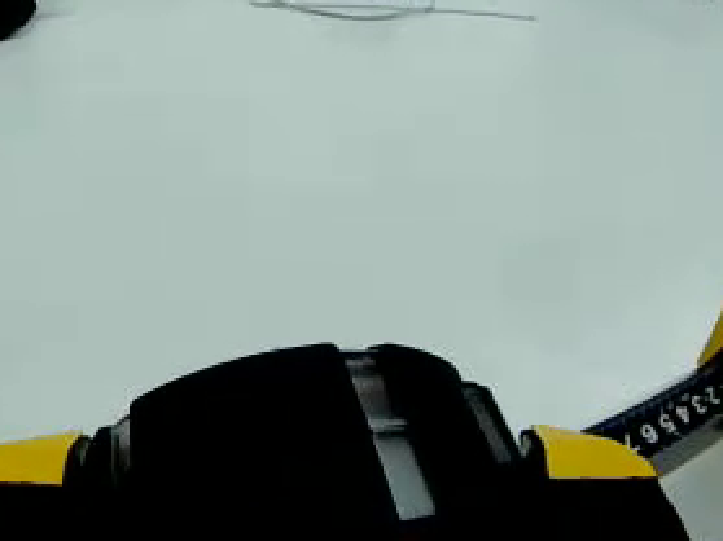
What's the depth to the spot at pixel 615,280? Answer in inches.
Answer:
9.7 in
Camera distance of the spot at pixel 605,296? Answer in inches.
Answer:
9.4 in
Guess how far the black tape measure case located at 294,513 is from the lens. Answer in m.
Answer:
0.075 m
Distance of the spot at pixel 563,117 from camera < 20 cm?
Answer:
no
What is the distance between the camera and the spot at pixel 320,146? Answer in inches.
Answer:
11.3 in
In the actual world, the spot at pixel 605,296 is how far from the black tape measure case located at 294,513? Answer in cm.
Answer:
20.5 cm
